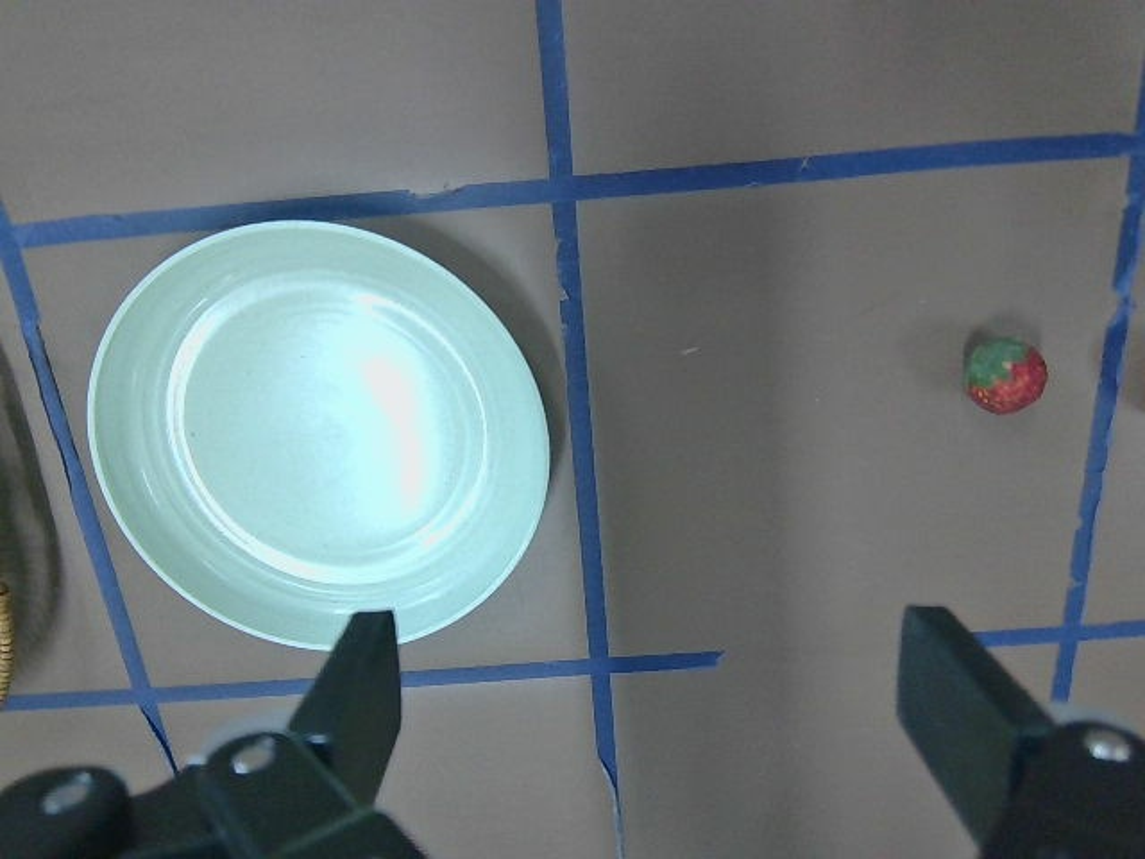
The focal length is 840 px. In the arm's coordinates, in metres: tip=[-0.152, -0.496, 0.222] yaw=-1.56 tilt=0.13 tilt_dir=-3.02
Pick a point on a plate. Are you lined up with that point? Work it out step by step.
Plate: at (319, 437)
Spot straight below the gripper: (615, 352)
Error right in the image ≈ -0.134 m
Error up in the image ≈ -0.036 m
Image right, in the arm's axes = (cos(yaw), sin(yaw)) = (cos(-1.56), sin(-1.56)) = (0.011, -1.000)
Image up, in the arm's axes = (-sin(yaw), cos(yaw)) = (1.000, 0.011)
Move = error right × image right + error up × image up = -0.134 × (0.011, -1.000) + (-0.036) × (1.000, 0.011) = (-0.037, 0.134) m
Target = tip + move = (-0.152, -0.496) + (-0.037, 0.134) = (-0.189, -0.362) m
Length of the move = √((-0.037)² + 0.134²) = 0.139 m
Lined up (within 0.02 m)? 0.139 ≥ 0.02, so no
